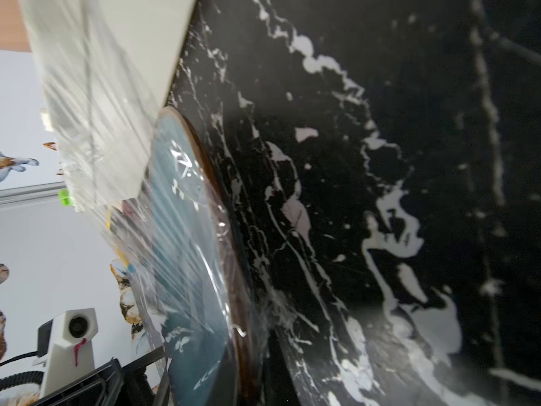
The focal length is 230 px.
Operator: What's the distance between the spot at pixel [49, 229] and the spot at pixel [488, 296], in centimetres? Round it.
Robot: 92 cm
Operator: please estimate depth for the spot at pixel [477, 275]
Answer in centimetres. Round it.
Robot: 7 cm
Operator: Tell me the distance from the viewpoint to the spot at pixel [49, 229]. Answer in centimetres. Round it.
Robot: 63 cm
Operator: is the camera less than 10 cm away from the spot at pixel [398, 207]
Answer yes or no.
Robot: Yes
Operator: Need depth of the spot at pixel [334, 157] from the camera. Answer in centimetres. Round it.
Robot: 9 cm
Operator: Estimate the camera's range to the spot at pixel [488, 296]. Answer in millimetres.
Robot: 66 mm
